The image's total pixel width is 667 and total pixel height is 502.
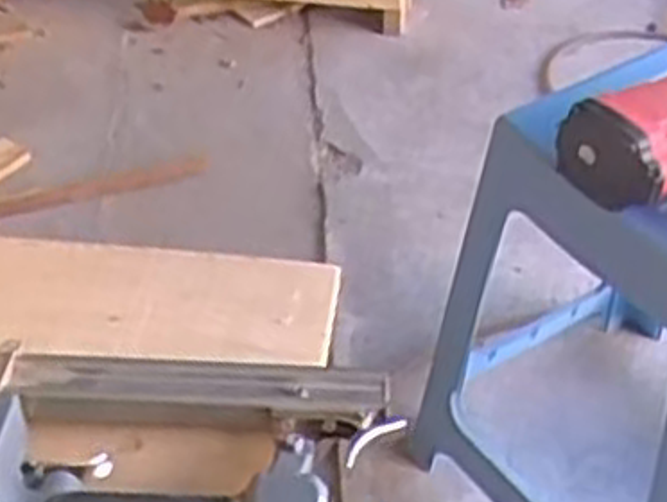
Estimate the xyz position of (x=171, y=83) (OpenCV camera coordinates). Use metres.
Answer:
(-0.232, -0.241, 1.715)

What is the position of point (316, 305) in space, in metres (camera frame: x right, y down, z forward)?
(-0.010, 0.030, 0.683)

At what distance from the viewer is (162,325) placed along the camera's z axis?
2.226 feet

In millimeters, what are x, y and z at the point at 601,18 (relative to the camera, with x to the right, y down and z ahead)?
(393, -341, 1745)

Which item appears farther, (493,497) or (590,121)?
(493,497)

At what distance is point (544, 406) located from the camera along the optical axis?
135.3 cm

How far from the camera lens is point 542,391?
1357 millimetres

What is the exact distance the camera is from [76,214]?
154.5cm

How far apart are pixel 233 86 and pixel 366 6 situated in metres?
0.223

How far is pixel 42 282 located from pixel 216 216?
851 millimetres

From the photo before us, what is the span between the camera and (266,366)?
63.2 cm

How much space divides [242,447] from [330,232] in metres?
0.934

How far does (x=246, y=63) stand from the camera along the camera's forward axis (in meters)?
1.745

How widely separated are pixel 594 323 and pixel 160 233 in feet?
1.806

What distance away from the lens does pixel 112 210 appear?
1547mm

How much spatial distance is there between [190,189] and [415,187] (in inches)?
11.47

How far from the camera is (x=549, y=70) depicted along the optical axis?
1.728 meters

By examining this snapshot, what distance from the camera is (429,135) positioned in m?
1.603

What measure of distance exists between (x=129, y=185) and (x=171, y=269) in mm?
905
